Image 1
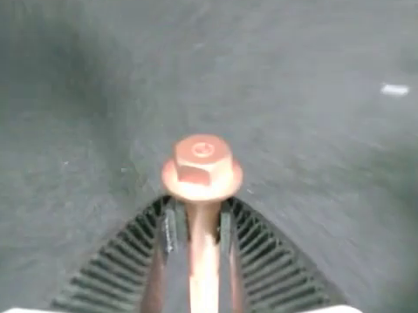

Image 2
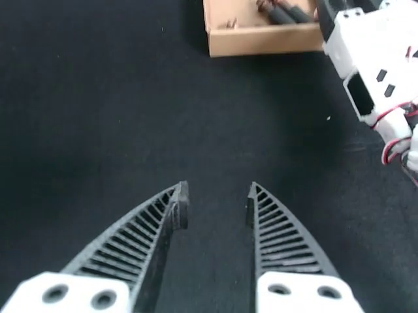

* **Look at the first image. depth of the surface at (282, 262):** 10 cm
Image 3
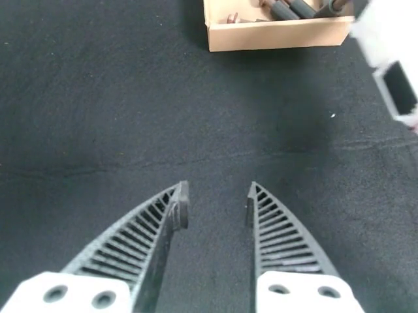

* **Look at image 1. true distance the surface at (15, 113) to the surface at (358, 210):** 16 cm
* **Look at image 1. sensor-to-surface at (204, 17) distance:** 15 cm
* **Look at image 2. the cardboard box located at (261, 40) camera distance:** 32 cm
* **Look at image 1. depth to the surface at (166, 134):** 17 cm
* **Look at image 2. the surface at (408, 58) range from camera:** 22 cm
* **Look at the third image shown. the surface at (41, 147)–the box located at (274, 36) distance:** 28 cm
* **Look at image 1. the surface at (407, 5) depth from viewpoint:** 14 cm
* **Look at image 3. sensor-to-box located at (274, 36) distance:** 31 cm
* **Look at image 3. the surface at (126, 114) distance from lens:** 32 cm
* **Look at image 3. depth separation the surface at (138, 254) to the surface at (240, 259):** 18 cm
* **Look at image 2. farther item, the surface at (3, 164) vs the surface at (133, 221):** the surface at (3, 164)
